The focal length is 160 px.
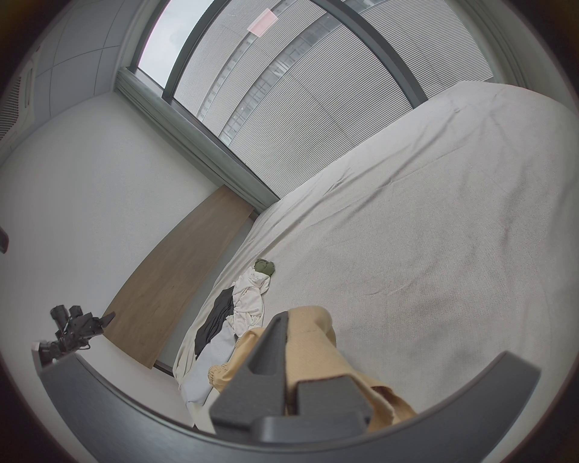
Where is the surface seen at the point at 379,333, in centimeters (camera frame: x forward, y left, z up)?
(18.1, -13.1, -14.5)

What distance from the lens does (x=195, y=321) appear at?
0.752 m

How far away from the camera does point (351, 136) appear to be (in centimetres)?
100.1

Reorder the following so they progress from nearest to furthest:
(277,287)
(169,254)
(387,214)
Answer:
(387,214) < (277,287) < (169,254)

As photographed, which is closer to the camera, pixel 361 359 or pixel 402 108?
pixel 361 359

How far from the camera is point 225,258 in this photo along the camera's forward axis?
114.9 cm

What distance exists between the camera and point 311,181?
106.8 cm

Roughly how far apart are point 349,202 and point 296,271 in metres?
0.279

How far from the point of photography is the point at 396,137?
0.542 m

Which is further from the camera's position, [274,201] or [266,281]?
[274,201]

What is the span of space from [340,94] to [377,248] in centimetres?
113.9

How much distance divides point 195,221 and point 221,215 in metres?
0.236

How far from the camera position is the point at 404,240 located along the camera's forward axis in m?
0.250

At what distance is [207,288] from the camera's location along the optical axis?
0.969m

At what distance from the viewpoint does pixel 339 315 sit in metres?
0.255

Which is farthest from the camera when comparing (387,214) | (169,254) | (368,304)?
(169,254)

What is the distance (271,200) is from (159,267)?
1.040 m

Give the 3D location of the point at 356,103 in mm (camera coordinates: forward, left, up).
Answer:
(840, -473, 899)

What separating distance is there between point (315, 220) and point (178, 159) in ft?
4.901

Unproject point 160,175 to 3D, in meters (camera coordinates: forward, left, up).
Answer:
(1.054, 1.099, 0.483)

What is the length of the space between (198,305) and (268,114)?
1.470 meters

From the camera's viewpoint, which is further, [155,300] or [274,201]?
[274,201]

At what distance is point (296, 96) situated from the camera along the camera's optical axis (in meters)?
0.912
